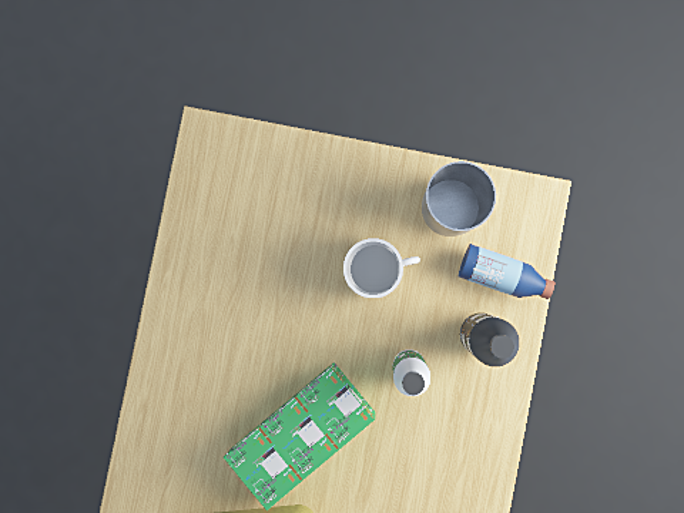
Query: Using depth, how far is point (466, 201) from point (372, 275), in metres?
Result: 0.192
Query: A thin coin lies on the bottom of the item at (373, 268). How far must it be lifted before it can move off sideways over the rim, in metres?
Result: 0.087
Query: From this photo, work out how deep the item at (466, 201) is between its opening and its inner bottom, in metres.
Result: 0.141
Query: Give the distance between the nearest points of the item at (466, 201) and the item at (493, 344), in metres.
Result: 0.126
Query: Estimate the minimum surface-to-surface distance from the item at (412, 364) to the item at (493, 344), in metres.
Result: 0.065
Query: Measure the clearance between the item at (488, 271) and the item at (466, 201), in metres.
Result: 0.018
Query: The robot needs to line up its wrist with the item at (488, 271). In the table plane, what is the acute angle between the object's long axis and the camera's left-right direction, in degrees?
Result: 19
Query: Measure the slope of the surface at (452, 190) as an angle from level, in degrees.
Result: 0
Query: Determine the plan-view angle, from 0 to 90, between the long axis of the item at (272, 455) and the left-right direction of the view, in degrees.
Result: 40
